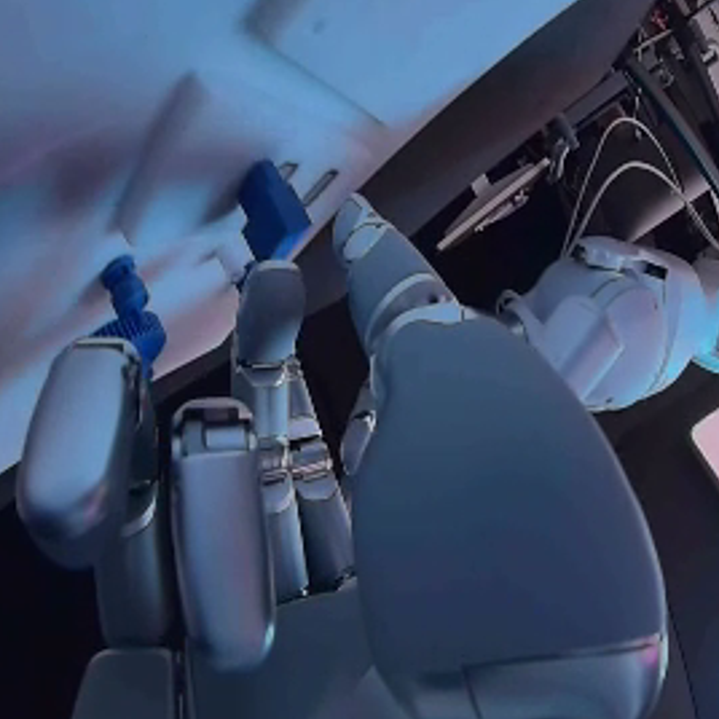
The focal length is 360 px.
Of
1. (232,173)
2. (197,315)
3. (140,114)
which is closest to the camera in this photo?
(140,114)

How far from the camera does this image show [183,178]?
0.10 meters

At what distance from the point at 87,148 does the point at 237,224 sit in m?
0.08

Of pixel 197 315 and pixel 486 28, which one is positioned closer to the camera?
pixel 486 28

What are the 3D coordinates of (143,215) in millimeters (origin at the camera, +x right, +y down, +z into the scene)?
(-66, -36, 97)

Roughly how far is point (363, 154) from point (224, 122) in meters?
0.10

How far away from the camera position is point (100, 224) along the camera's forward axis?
93 mm

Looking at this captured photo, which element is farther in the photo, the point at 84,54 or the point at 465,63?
the point at 465,63

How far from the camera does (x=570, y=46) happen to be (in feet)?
0.78

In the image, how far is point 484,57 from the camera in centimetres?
16.3

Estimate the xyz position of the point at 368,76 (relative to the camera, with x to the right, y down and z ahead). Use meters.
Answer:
(0.003, -0.082, 0.117)

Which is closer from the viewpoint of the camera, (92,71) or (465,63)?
(92,71)

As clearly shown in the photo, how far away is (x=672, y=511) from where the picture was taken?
4.738 feet

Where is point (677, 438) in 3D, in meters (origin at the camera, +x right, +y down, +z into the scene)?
(1.996, 0.379, 1.723)

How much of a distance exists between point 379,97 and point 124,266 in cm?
11.3

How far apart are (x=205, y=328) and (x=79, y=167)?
205 mm

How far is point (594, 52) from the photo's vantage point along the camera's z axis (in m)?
0.29

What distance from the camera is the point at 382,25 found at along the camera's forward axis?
94mm

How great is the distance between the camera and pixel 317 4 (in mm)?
74

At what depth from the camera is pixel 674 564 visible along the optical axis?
1.24m

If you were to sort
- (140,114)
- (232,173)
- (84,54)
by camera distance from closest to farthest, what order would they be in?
(84,54), (140,114), (232,173)

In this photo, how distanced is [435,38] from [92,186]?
126 millimetres
